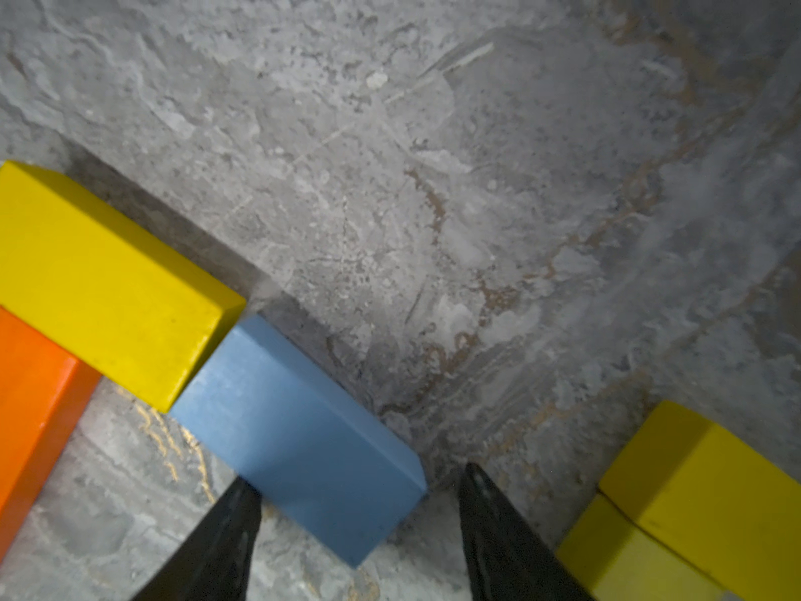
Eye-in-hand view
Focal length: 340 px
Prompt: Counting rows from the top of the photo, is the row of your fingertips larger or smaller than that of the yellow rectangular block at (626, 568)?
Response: The row number is smaller for the fingertips.

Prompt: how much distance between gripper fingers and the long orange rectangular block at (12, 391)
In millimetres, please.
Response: About 94 millimetres straight-line.

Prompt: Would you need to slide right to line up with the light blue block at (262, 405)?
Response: nope

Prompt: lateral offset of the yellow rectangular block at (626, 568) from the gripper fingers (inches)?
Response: About 2.6 inches right, I think.

